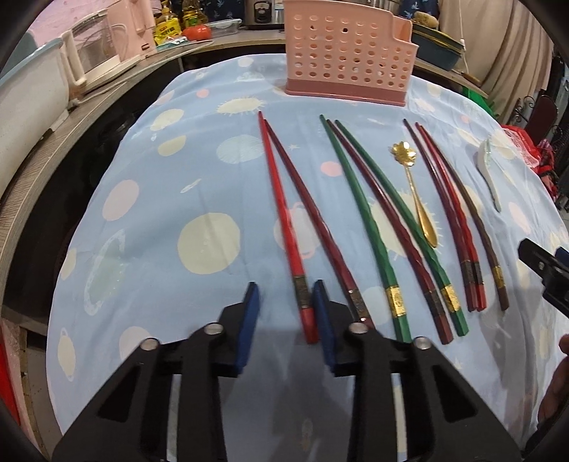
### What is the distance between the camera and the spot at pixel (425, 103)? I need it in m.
0.277m

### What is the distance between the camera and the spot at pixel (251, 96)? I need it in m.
0.263m

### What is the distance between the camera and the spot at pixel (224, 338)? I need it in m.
0.074m

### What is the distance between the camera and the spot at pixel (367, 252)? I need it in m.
0.138m

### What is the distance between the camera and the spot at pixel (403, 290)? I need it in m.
0.123m

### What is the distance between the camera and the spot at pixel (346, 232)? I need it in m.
0.147m

